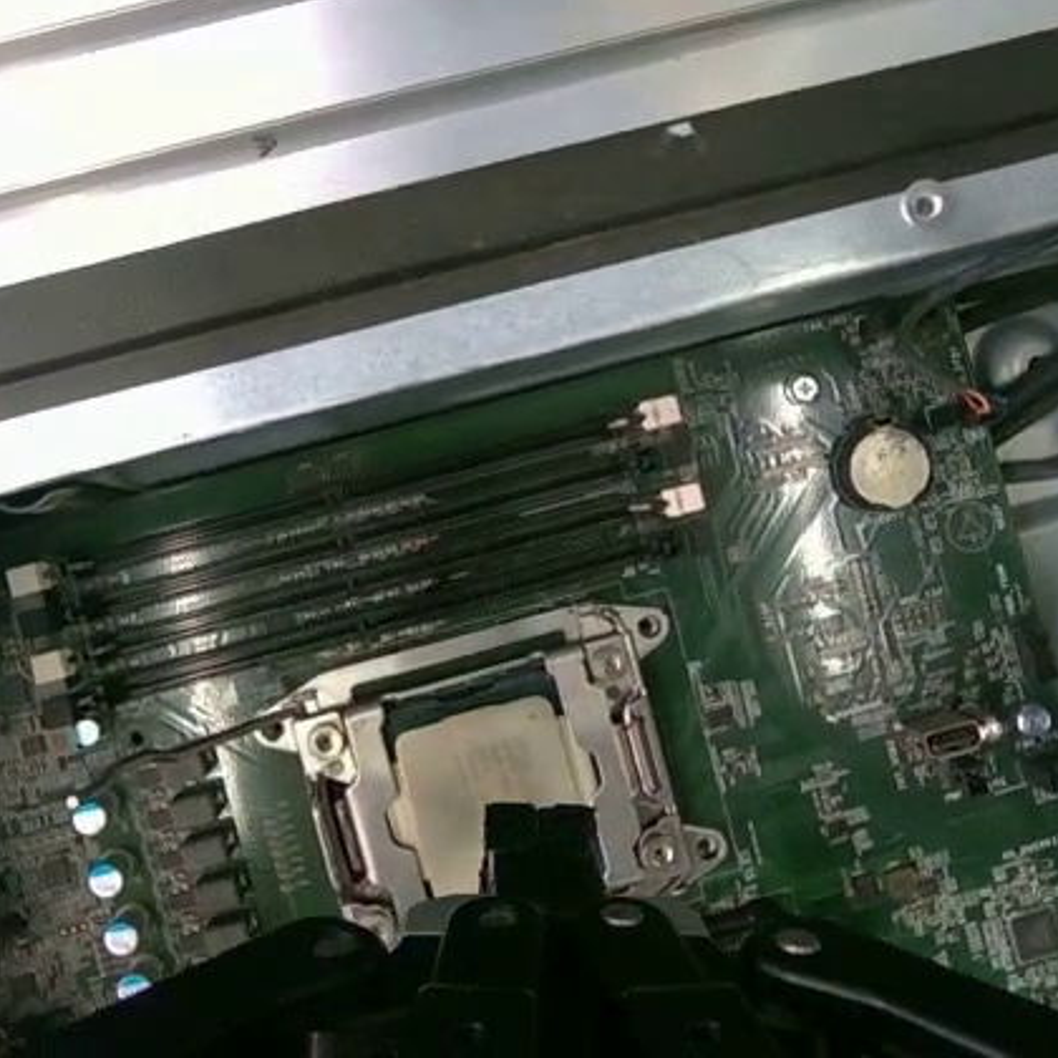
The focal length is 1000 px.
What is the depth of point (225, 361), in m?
0.093
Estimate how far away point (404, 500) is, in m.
0.241
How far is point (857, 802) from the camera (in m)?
0.245
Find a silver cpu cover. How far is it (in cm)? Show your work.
Position in the image: (520, 711)
Opposite edges: (318, 826), (657, 740)
Apparent size = √((657 - 318)² + (826 - 740)²) = 350 px
Physical size ≈ 8.2 cm
Distance from the camera = focal length × physical size / apparent size = 1000 × 8.2 / 350 = 23.4 cm
